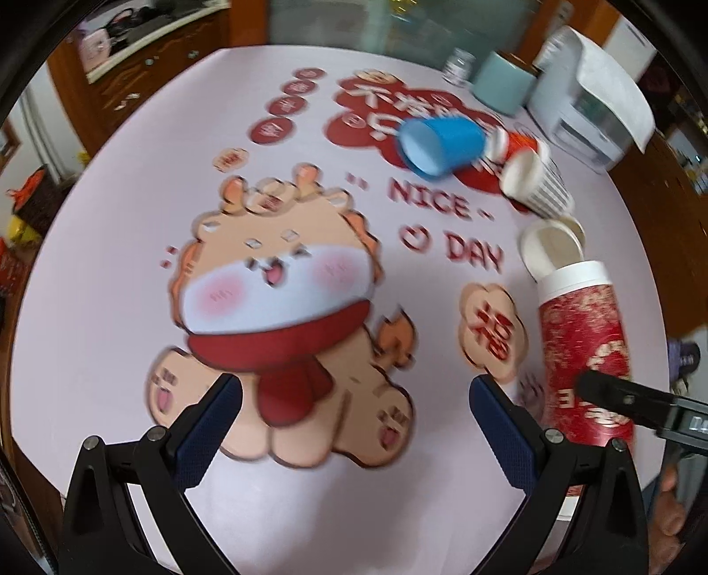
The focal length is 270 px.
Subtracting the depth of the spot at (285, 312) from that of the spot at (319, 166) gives 6 centimetres.
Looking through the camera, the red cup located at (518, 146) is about 27 centimetres away.
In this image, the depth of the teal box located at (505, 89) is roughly 35 centimetres.
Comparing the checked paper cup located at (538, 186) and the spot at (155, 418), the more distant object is the checked paper cup located at (538, 186).
